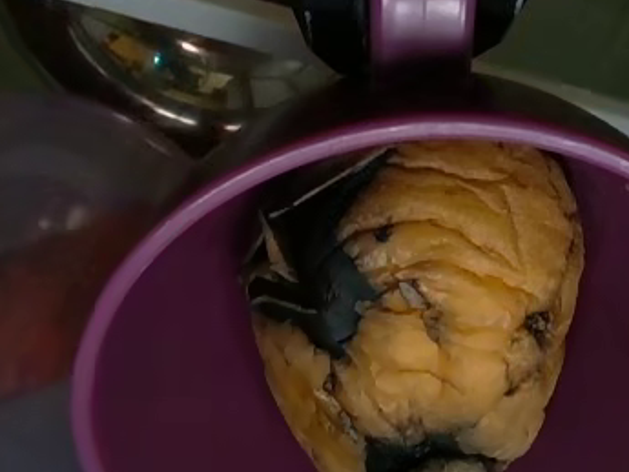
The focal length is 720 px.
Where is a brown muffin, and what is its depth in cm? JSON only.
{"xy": [414, 268], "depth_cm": 10.0}
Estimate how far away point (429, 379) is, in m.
0.103
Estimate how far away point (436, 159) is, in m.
0.099
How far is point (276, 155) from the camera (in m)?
0.075
